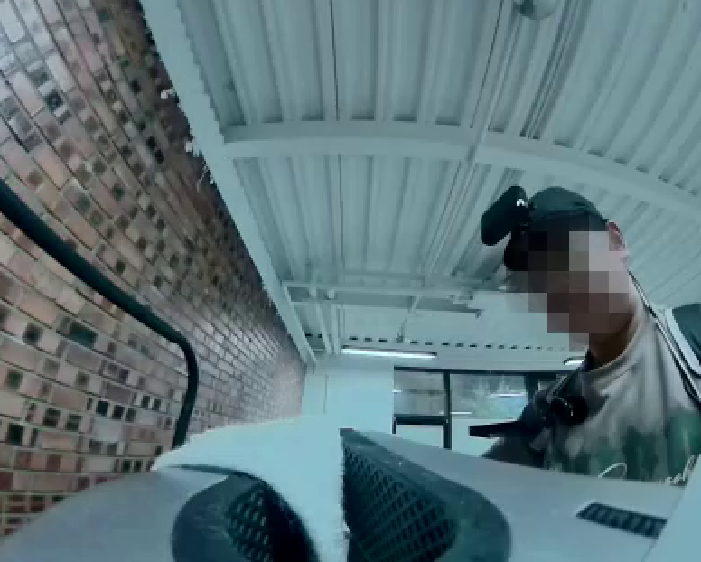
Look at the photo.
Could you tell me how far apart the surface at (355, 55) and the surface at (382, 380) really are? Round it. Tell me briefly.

Roughly 391cm.

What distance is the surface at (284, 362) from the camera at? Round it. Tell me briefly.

279cm or so.

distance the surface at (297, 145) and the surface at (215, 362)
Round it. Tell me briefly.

About 126cm apart.

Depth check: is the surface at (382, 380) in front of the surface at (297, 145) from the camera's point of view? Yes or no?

no

